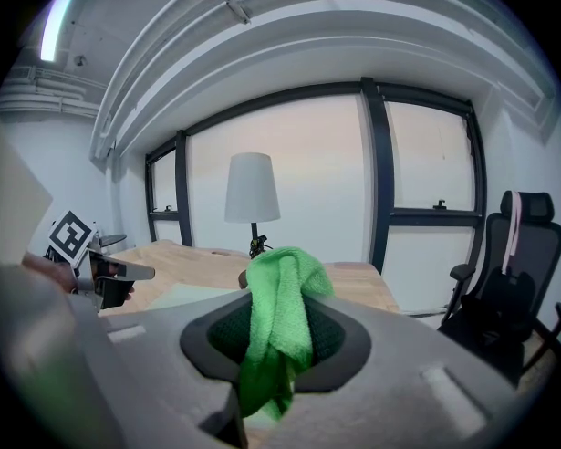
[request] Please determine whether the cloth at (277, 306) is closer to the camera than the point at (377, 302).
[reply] yes
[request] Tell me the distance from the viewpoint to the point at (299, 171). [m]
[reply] 0.833 meters
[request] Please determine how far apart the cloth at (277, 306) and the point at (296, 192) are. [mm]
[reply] 833 millimeters
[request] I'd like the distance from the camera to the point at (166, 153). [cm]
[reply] 121.7 centimeters
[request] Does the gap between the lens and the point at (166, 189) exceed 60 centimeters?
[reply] yes
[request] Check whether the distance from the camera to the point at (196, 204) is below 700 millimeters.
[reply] no
